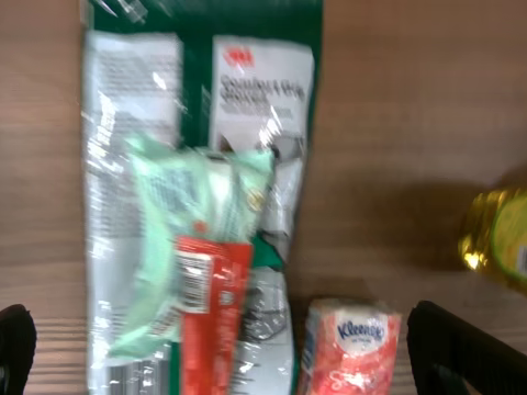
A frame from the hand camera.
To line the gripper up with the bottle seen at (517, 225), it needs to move 17.5 centimeters to the right.
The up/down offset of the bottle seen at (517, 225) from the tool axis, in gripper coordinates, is 3.4 centimeters down.
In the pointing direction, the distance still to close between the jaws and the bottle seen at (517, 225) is 10.9 centimeters.
